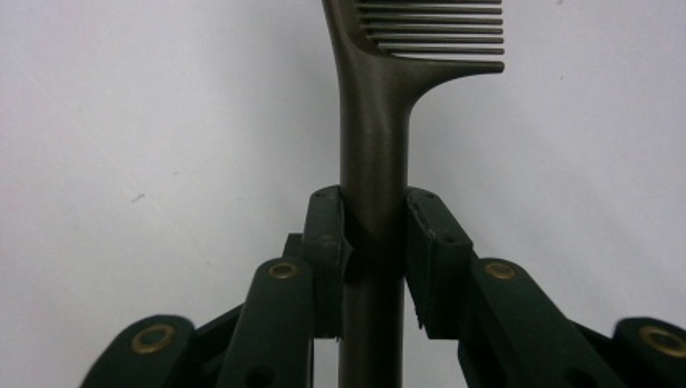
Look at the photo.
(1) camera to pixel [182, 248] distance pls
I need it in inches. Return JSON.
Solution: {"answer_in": 6.1}
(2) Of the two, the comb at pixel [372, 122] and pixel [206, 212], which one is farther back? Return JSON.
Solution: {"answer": "pixel [206, 212]"}
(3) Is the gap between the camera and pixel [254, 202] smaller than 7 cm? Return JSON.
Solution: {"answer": false}
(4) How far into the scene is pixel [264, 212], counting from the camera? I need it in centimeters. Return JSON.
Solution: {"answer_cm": 15.9}
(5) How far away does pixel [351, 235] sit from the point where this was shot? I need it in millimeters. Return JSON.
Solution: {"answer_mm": 88}
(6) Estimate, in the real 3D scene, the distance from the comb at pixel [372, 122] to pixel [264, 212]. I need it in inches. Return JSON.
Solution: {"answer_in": 3.7}
